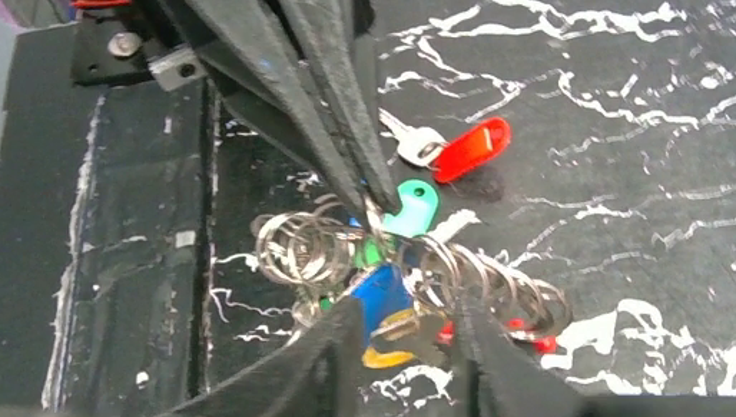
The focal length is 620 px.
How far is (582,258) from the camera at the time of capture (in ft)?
0.969

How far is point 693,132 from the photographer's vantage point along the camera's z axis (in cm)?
31.9

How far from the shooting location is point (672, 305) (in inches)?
10.87

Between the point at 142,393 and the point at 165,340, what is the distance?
27mm

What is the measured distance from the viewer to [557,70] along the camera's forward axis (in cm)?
35.4

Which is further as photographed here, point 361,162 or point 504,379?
point 361,162

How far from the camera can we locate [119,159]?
1.223 ft

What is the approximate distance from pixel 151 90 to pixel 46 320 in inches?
5.81

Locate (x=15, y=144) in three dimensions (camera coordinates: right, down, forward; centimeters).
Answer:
(-20.6, -3.7, 38.9)

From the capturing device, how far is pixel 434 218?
32.0cm

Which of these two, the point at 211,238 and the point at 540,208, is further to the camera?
the point at 211,238

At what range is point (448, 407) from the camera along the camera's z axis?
0.892ft

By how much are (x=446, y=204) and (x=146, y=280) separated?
0.159 metres

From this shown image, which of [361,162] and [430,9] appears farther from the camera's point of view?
[430,9]

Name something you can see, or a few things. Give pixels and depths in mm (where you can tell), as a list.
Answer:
- red-capped key (470, 149): 313 mm
- keyring (308, 244)

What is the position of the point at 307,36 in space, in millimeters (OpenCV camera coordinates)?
(-15, -43, 161)

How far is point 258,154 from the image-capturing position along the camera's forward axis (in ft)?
1.175

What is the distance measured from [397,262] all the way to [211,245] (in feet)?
0.592
